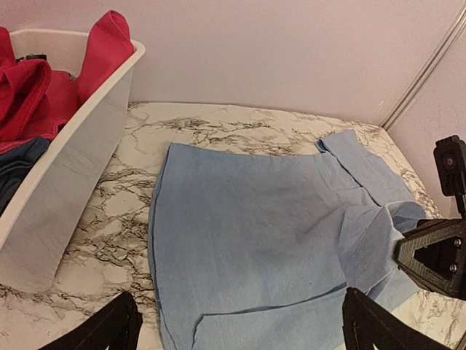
(1) I need to point straight at the bright red garment at (39, 98). How much left/right, how much up/down?
Solution: Left by 16.5 cm, then up by 8.6 cm.
(2) State whether the white basket at (39, 219) appears left or right of the gripper.
Solution: Left.
(3) Looking at this frame, should the TCP go left to align with the blue cloth at (261, 240)? Return a boolean.
Solution: False
